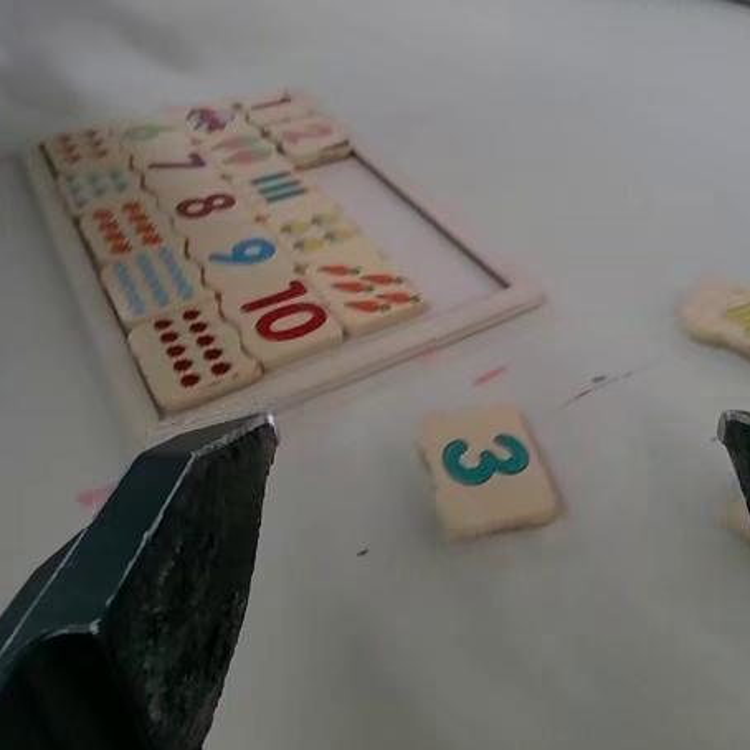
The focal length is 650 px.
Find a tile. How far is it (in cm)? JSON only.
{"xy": [493, 486], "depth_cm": 15.5}
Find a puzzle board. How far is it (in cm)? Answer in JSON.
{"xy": [291, 329], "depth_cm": 19.0}
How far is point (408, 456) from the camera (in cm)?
16.4
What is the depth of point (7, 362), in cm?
18.3
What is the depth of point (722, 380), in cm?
18.5
